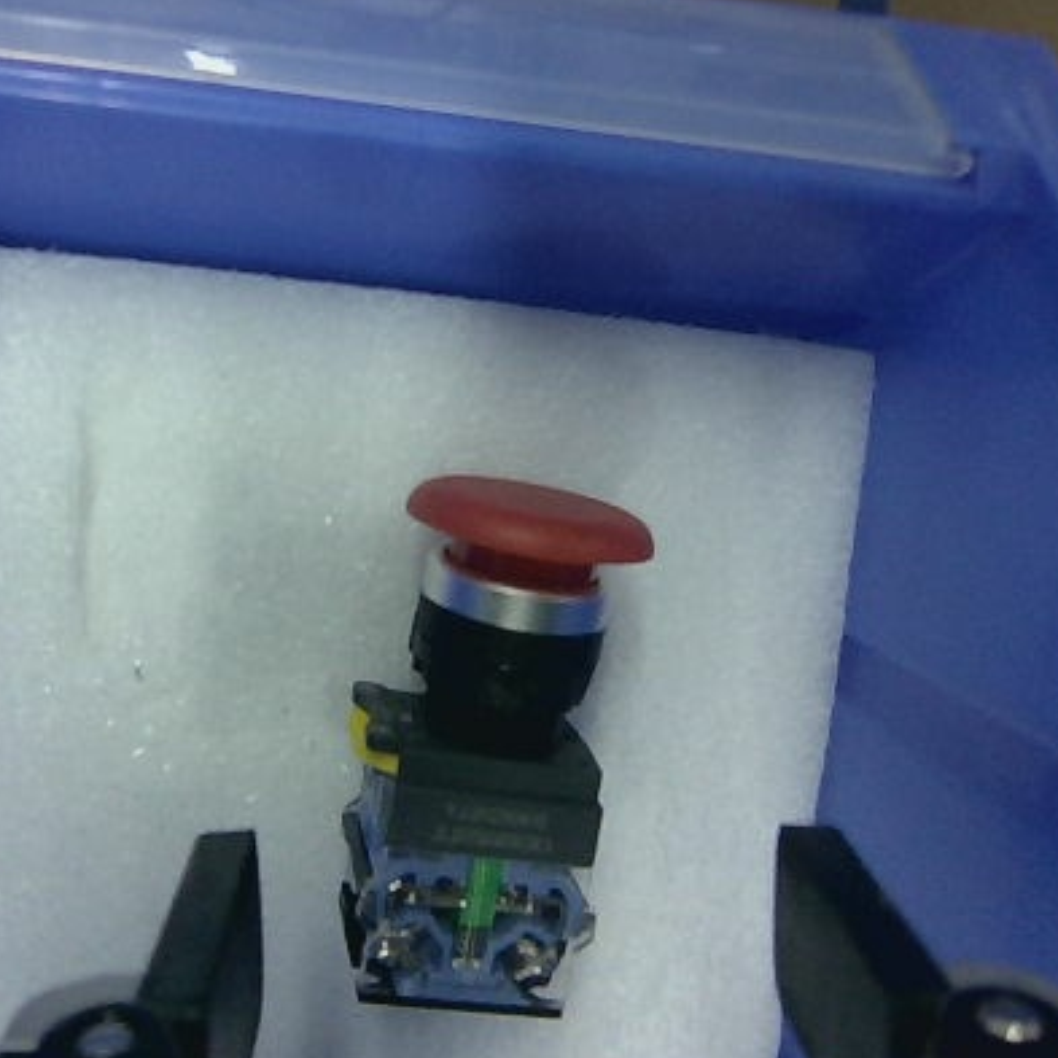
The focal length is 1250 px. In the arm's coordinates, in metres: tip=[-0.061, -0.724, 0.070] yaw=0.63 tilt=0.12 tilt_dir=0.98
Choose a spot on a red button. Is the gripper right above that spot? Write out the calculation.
Red button: at (491, 712)
Spot straight below the gripper: (478, 810)
Offset right in the image ≈ 0.003 m
Offset up in the image ≈ 0.014 m
Image right, in the arm's axes = (cos(yaw), sin(yaw)) = (cos(0.63), sin(0.63)) = (0.808, 0.589)
Image up, in the arm's axes = (-sin(yaw), cos(yaw)) = (-0.589, 0.808)
Move = offset right × image right + offset up × image up = 0.003 × (0.808, 0.589) + 0.014 × (-0.589, 0.808) = (-0.006, 0.013) m
Goal = tip + move = (-0.061, -0.724) + (-0.006, 0.013) = (-0.067, -0.711) m
Distance to move = √((-0.006)² + 0.013²) = 0.014 m
Lined up (within 0.02 m)? 0.014 < 0.02, so yes
